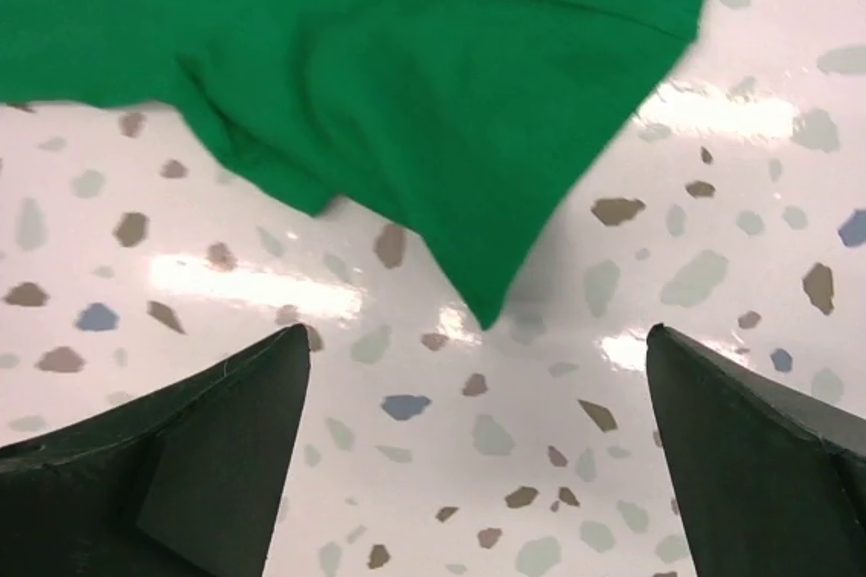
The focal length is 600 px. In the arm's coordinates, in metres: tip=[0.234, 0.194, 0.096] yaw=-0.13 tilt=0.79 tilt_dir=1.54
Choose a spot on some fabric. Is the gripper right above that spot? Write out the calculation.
Fabric: pixel (427, 58)
Where the gripper would land: (498, 300)
Error right in the picture ≈ -0.026 m
Error up in the picture ≈ 0.088 m
Picture right, in the arm's axes = (cos(yaw), sin(yaw)) = (cos(-0.13), sin(-0.13)) = (0.992, -0.130)
Picture up, in the arm's axes = (-sin(yaw), cos(yaw)) = (0.130, 0.992)
Move = error right * picture right + error up * picture up = -0.026 * (0.992, -0.130) + 0.088 * (0.130, 0.992) = (-0.014, 0.091) m
New position = tip + move = (0.234, 0.194) + (-0.014, 0.091) = (0.220, 0.285) m
Length of the move = sqrt((-0.014)^2 + 0.091^2) = 0.092 m
Lined up (within 0.02 m)? 0.092 >= 0.02, so no
